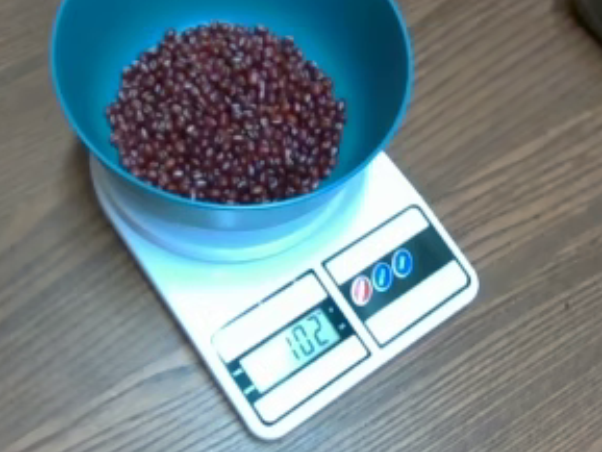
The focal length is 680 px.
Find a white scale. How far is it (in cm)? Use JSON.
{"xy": [307, 298], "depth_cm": 35.6}
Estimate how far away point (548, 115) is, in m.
0.440
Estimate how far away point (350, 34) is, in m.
0.359
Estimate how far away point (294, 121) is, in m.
0.355
